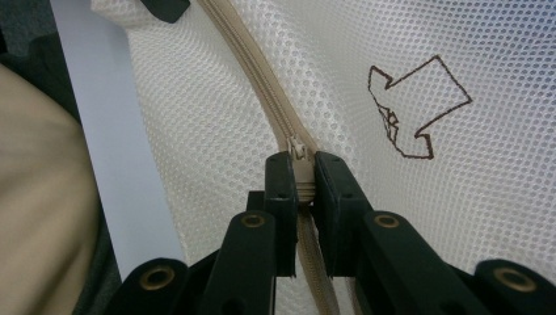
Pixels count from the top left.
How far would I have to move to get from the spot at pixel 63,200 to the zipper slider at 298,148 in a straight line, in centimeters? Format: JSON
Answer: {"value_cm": 21.5}
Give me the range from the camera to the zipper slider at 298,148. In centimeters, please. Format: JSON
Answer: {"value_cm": 10.2}
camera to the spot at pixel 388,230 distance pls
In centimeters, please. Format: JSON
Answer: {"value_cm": 6.6}
